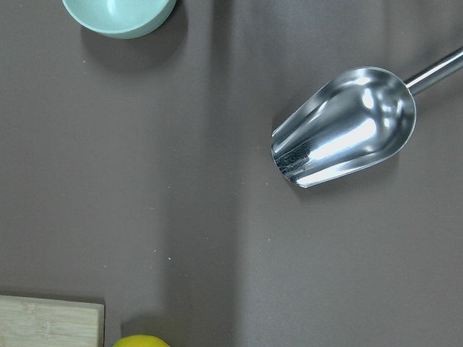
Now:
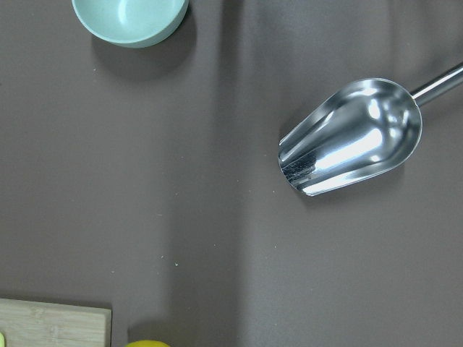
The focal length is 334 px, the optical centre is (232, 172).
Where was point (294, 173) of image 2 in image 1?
[287, 165]
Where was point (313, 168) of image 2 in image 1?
[307, 159]
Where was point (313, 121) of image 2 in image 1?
[306, 111]
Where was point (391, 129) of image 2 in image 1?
[385, 119]
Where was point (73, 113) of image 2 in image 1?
[63, 105]
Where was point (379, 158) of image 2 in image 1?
[373, 148]
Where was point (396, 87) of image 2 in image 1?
[389, 76]
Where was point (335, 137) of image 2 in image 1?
[328, 128]
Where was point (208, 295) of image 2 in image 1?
[202, 289]
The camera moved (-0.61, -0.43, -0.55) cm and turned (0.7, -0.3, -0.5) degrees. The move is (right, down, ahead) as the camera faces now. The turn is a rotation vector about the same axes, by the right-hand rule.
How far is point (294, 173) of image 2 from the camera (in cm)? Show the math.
Same point in image 1: (287, 165)
Lens distortion: small
Corrected for the turn = (287, 165) rotated by (-0.7, 0.3, 0.5) degrees = (289, 170)
Parallax in x = 289 − 294 = -5 px, too small to triangulate
Depth ≈ 37.3 cm
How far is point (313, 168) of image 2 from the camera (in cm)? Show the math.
Same point in image 1: (307, 159)
Lens distortion: small
Corrected for the turn = (307, 159) rotated by (-0.7, 0.3, 0.5) degrees = (309, 164)
Parallax in x = 309 − 313 = -4 px, too small to triangulate
Depth ≈ 36.4 cm
